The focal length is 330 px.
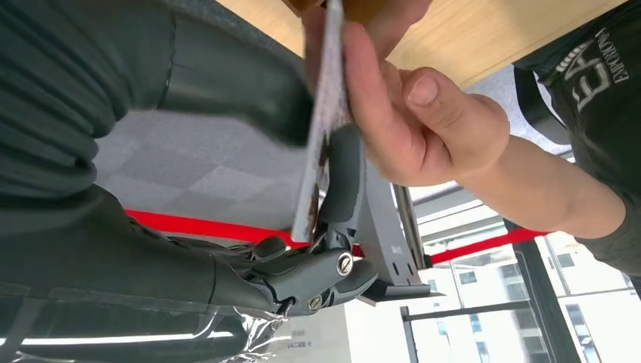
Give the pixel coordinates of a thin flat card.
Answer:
(321, 113)

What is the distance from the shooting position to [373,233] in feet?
3.932

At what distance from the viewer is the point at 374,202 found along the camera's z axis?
1278 mm
